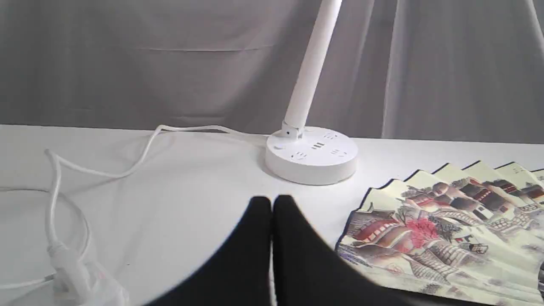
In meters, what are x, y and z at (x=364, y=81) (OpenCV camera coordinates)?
(0.359, -0.182, 1.417)

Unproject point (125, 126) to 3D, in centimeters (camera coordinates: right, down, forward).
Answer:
(-53.5, -1.4, 144.2)

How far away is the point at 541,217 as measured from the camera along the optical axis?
48.3 centimetres

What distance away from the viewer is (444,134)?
1447 mm

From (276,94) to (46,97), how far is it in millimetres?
843

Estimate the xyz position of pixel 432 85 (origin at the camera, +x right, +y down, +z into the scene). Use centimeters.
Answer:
(59.5, -16.3, 139.1)

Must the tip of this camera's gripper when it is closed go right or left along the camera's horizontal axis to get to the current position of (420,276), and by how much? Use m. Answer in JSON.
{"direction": "right", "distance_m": 0.151}

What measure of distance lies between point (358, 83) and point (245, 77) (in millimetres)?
420

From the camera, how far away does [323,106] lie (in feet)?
4.80

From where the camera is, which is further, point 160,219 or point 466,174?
point 466,174

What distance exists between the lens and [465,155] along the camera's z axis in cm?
65.2

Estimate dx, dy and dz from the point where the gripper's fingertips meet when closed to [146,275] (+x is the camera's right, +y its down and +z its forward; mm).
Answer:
(-123, 116, 264)

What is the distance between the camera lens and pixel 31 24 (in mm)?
1327

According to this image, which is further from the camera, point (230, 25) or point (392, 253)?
point (230, 25)

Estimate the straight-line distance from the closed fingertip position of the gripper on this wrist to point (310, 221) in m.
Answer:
0.36

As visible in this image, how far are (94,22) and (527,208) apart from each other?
4.357 ft

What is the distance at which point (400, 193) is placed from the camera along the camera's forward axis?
0.52 meters

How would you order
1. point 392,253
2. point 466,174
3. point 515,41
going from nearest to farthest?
point 392,253 < point 466,174 < point 515,41

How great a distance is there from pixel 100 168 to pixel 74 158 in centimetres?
6.0

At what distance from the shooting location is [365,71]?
1403 millimetres

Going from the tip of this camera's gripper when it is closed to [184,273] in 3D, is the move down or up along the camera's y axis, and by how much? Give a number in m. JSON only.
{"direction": "down", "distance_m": 0.115}

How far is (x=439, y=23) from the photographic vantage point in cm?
131.2

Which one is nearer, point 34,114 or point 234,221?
point 234,221

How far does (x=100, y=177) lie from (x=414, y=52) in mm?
1154

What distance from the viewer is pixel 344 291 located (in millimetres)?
65

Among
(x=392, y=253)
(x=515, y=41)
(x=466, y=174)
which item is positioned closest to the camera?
(x=392, y=253)

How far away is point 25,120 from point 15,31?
0.32 metres
